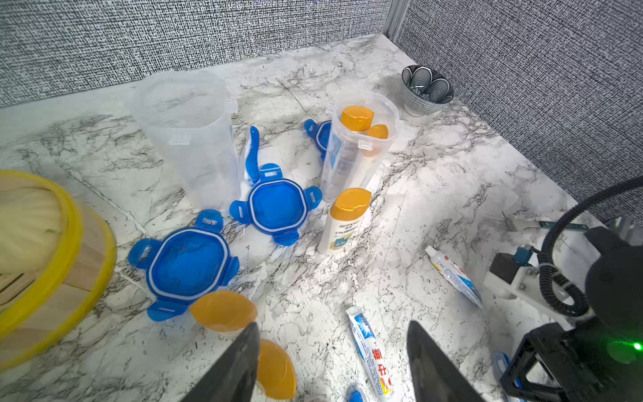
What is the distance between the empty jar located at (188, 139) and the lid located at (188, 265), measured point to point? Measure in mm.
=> 144mm
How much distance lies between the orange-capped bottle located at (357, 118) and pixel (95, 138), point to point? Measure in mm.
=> 367mm
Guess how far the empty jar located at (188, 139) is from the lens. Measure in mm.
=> 191mm
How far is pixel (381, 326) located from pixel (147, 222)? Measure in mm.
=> 312mm
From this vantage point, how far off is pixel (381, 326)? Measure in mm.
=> 275mm
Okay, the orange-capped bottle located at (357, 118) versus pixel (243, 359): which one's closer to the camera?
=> Pixel (243, 359)
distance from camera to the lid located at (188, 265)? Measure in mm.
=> 261mm
